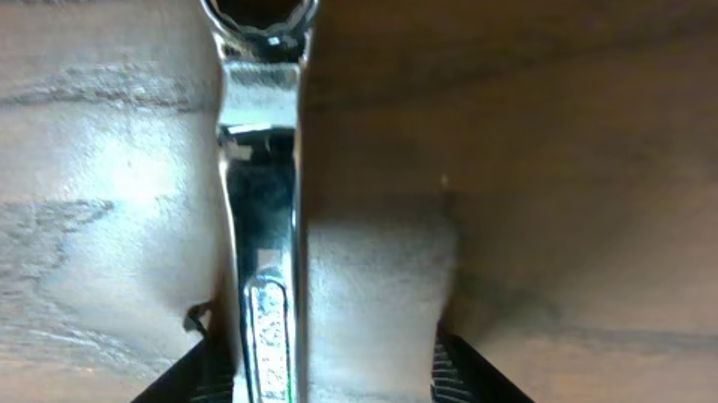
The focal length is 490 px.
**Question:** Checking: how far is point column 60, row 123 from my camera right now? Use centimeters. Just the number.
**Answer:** 7.1

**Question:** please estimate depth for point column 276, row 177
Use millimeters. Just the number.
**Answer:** 70

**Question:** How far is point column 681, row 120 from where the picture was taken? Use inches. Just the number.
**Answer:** 3.1

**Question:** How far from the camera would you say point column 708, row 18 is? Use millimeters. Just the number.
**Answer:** 70

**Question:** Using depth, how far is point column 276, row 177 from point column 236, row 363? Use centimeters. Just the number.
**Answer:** 4.7

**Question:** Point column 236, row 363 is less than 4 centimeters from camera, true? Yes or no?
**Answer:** No.

